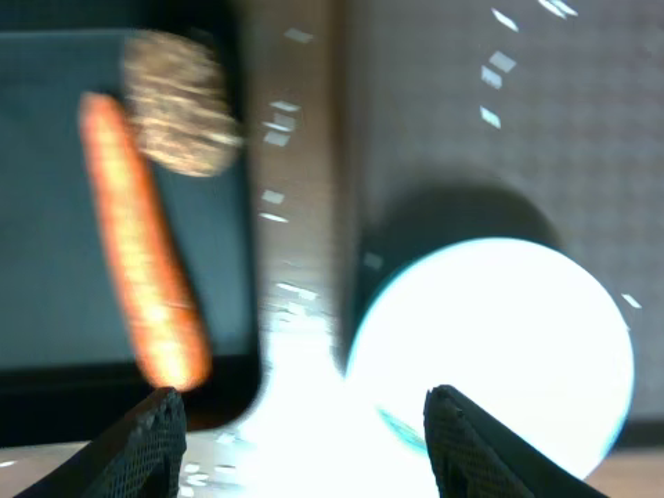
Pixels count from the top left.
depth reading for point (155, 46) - 0.183 m
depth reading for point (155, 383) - 0.207 m
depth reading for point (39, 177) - 0.200 m
